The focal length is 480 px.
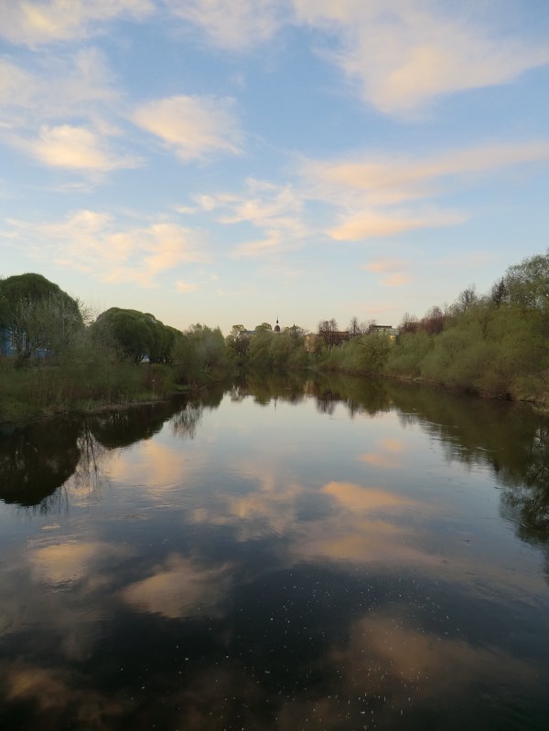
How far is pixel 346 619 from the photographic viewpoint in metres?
8.59

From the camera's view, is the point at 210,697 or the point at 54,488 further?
the point at 54,488

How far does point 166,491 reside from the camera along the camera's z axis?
16.1m

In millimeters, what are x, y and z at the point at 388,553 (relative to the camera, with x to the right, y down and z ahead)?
(2722, 4492, 11469)

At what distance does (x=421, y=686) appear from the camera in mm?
6895

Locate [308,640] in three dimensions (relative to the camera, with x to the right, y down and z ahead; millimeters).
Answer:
(568, 4555, 7953)

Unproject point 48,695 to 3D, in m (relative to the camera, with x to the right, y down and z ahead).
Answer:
(-3.12, 4.56, 6.61)

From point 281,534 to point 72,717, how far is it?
6.97 m

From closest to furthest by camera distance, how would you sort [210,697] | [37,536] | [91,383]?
1. [210,697]
2. [37,536]
3. [91,383]

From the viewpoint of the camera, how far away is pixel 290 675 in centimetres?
706

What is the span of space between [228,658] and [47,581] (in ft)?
15.0

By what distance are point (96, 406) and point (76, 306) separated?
1317 cm

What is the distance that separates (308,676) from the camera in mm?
7047

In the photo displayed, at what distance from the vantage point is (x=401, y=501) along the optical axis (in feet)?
51.0

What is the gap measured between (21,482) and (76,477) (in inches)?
72.1

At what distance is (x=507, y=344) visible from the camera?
44812 millimetres

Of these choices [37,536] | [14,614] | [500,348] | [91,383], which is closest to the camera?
[14,614]

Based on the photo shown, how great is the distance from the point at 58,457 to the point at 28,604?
12.9m

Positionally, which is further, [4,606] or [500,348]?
[500,348]

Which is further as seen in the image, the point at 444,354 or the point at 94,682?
the point at 444,354

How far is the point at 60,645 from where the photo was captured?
769 centimetres

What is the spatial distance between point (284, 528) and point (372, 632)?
197 inches

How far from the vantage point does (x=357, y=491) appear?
16562mm
